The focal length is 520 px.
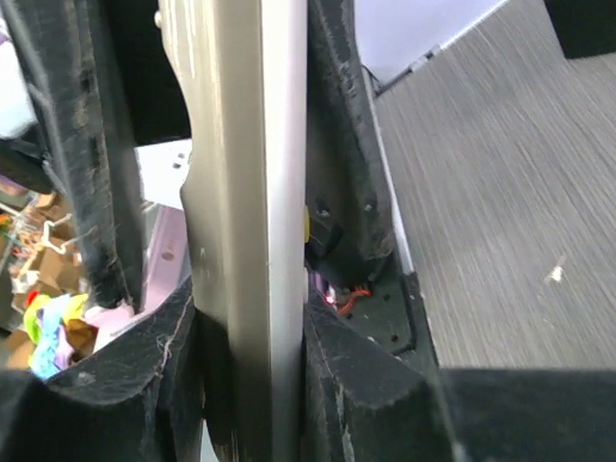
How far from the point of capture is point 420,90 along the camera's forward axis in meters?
0.579

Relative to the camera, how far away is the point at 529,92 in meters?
0.467

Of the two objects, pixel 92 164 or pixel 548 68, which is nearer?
pixel 92 164

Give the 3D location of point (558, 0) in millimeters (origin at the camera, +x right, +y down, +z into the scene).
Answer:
(191, -177, 411)

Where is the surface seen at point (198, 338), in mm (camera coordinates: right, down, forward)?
(-23, 22, 106)

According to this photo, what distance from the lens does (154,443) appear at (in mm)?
65

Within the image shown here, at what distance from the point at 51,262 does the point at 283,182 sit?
3.499m

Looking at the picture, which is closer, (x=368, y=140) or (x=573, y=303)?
(x=368, y=140)

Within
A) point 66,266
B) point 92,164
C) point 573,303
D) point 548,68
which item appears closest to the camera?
point 92,164

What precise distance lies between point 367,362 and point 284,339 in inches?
0.69

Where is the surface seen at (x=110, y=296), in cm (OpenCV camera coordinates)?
(-3.4, 1.1, 8.6)

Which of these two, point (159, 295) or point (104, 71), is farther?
point (159, 295)

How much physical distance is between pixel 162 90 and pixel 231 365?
8.9cm

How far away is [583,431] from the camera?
3.4 cm

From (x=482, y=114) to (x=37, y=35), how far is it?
459mm

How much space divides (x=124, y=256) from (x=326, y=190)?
45 mm

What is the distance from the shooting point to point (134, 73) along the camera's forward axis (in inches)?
5.61

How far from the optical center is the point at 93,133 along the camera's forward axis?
0.301 ft

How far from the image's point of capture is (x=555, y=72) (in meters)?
0.459

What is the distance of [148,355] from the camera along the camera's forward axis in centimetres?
8.4

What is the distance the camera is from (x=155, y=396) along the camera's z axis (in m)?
0.066

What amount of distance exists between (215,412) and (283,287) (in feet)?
0.112

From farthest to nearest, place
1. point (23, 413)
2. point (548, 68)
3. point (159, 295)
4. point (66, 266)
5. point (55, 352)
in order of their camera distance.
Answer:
point (66, 266) → point (55, 352) → point (159, 295) → point (548, 68) → point (23, 413)
